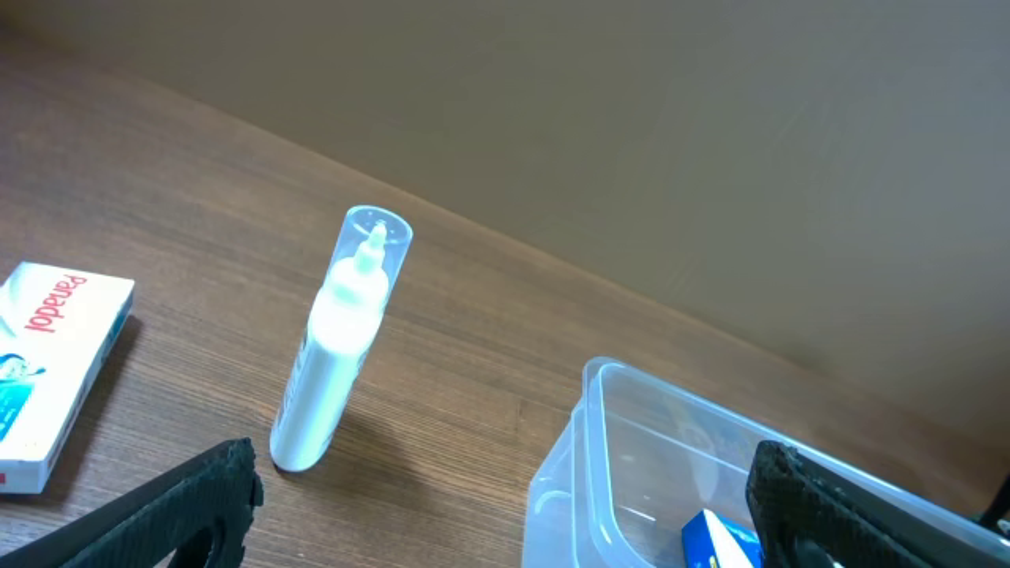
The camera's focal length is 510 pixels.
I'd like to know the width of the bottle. 2.6 cm
